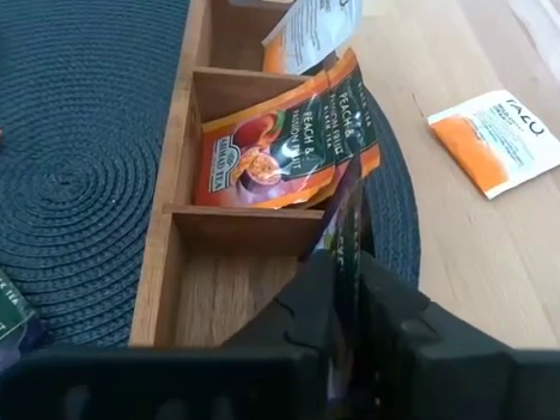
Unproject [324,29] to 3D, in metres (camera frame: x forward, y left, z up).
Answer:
(0.197, -0.023, 0.093)

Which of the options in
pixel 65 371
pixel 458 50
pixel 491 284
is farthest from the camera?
pixel 458 50

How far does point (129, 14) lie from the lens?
10.75 inches

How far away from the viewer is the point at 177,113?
0.175 m

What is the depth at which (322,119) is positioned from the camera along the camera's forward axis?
0.176 meters

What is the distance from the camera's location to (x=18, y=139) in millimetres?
218

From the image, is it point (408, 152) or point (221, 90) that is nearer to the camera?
point (221, 90)

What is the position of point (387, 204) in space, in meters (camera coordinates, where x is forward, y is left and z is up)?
(0.214, -0.060, 0.003)

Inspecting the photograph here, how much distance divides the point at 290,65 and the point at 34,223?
5.98 inches

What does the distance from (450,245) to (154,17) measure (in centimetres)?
24.6

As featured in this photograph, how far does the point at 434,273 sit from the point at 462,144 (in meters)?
0.091

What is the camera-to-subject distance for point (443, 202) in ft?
0.724

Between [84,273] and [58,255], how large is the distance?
0.016 m

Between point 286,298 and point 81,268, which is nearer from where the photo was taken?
point 286,298

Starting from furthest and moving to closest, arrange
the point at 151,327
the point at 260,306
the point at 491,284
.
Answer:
the point at 491,284 → the point at 260,306 → the point at 151,327

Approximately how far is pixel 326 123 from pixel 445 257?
99 mm

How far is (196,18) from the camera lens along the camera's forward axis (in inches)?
8.08

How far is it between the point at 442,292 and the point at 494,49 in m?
0.214

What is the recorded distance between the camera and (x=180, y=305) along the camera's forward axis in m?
0.171

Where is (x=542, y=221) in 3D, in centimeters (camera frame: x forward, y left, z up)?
(21.9, -15.6, -0.7)

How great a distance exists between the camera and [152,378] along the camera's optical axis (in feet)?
0.115

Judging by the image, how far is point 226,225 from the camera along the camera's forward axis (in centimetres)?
16.4

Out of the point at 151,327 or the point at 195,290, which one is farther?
the point at 195,290
